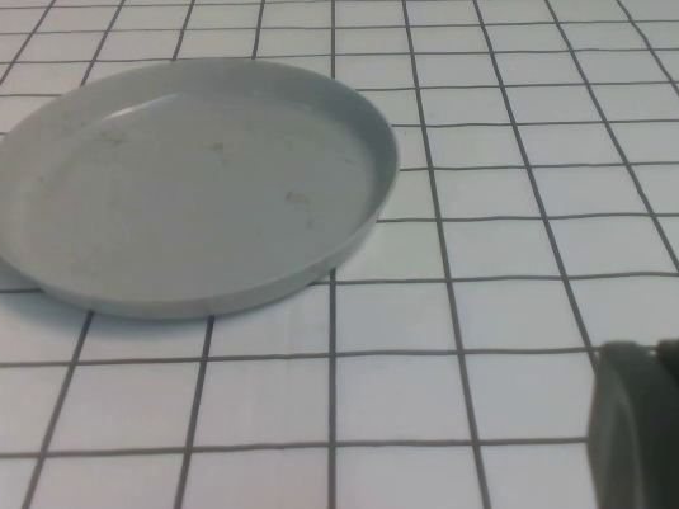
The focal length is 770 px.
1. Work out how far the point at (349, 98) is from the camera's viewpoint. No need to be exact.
~16 inches
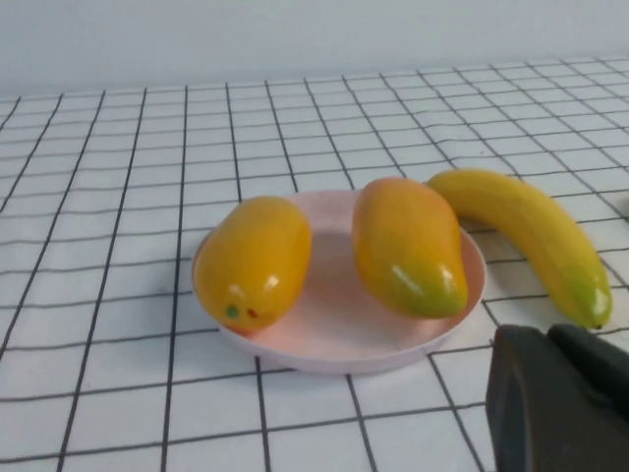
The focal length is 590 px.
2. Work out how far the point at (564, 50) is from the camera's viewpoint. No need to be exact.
~31 inches
